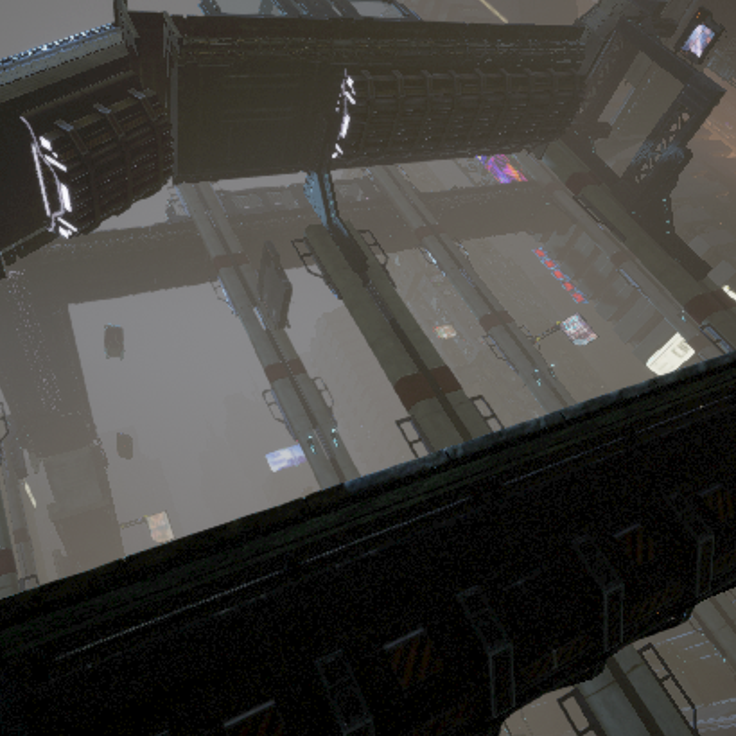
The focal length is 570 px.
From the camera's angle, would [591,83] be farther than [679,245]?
Yes

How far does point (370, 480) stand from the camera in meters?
4.27

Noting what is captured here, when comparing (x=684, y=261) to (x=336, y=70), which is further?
(x=684, y=261)

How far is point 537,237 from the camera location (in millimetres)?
66015

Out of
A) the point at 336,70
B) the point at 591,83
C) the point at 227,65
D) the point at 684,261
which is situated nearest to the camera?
the point at 227,65

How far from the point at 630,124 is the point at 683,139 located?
75.8ft

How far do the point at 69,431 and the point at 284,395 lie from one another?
2886cm

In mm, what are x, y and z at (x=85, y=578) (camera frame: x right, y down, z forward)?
(-1726, 1287, 3308)

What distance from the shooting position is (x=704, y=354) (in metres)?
43.2

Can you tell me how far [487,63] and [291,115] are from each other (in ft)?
27.9

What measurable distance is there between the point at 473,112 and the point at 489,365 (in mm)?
55702

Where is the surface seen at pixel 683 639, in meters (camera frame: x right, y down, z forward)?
(24.77, 21.70, 46.25)

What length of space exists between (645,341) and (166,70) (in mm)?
51054

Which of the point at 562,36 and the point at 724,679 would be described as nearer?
the point at 562,36

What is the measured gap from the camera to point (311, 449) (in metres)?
29.3

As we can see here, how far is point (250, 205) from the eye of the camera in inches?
1789

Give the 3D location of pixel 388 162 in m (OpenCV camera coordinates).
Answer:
(0.82, -9.27, 26.88)

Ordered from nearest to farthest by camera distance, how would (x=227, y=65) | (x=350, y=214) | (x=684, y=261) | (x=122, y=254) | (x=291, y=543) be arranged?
(x=291, y=543) → (x=227, y=65) → (x=684, y=261) → (x=122, y=254) → (x=350, y=214)

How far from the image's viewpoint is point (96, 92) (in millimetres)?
16542

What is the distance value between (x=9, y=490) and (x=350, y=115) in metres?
36.7

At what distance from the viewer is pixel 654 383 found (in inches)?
227

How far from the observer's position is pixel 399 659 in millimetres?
4466

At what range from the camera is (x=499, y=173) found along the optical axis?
226 ft
